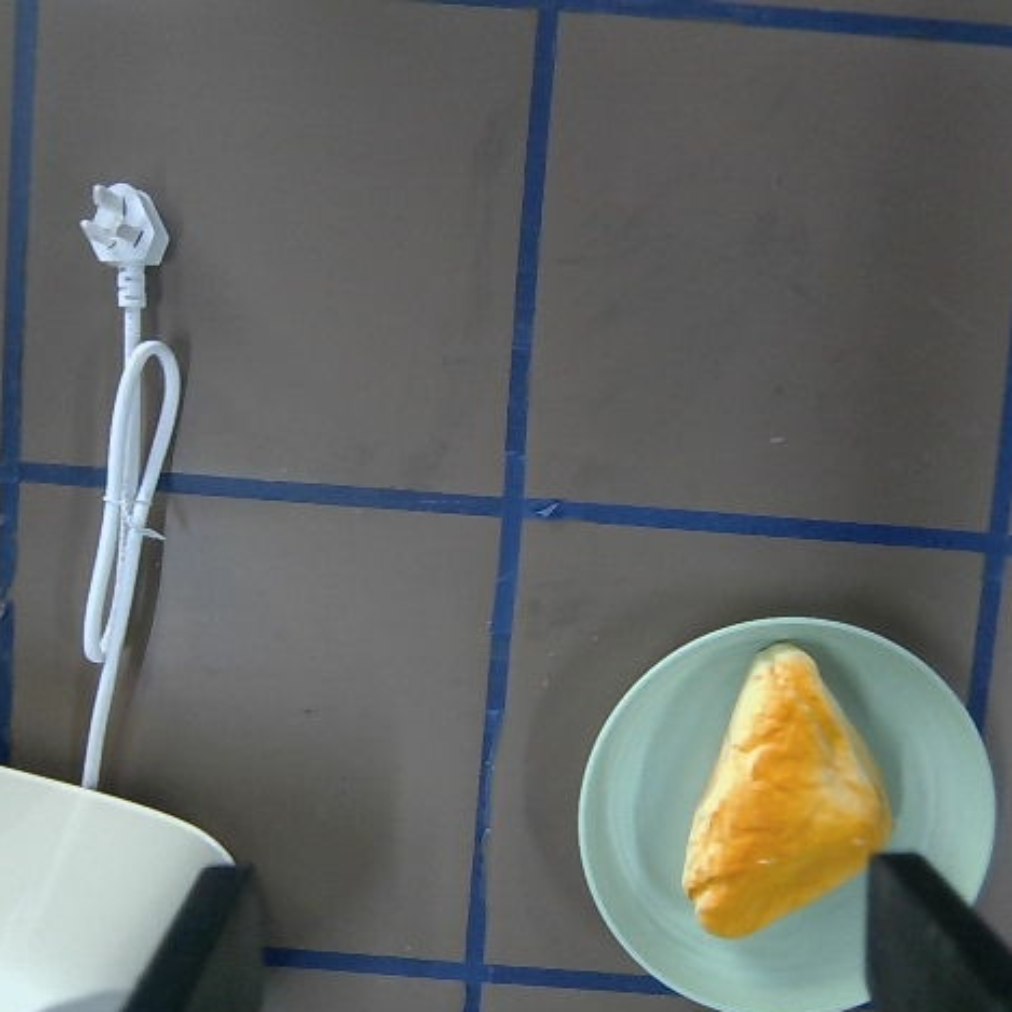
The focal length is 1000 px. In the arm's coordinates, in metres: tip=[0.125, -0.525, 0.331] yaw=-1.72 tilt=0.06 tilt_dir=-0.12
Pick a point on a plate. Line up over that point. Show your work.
Plate: at (801, 969)
Spot straight below the gripper: (510, 611)
Gap right in the image ≈ 0.143 m
Gap up in the image ≈ -0.183 m
Image right, in the arm's axes = (cos(yaw), sin(yaw)) = (cos(-1.72), sin(-1.72)) = (-0.149, -0.989)
Image up, in the arm's axes = (-sin(yaw), cos(yaw)) = (0.989, -0.149)
Move = gap right × image right + gap up × image up = 0.143 × (-0.149, -0.989) + (-0.183) × (0.989, -0.149) = (-0.202, -0.114) m
Goal = tip + move = (0.125, -0.525) + (-0.202, -0.114) = (-0.077, -0.639) m
Distance to move = √((-0.202)² + (-0.114)²) = 0.232 m
Lined up already (within 0.02 m)? 0.232 ≥ 0.02, so no
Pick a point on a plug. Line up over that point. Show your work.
Plug: at (124, 231)
Spot straight below the gripper: (510, 611)
Gap right in the image ≈ -0.175 m
Gap up in the image ≈ 0.181 m
Image right, in the arm's axes = (cos(yaw), sin(yaw)) = (cos(-1.72), sin(-1.72)) = (-0.149, -0.989)
Image up, in the arm's axes = (-sin(yaw), cos(yaw)) = (0.989, -0.149)
Move = gap right × image right + gap up × image up = -0.175 × (-0.149, -0.989) + 0.181 × (0.989, -0.149) = (0.205, 0.146) m
Goal = tip + move = (0.125, -0.525) + (0.205, 0.146) = (0.330, -0.379) m
Distance to move = √(0.205² + 0.146²) = 0.252 m
Lined up already (within 0.02 m)? 0.252 ≥ 0.02, so no
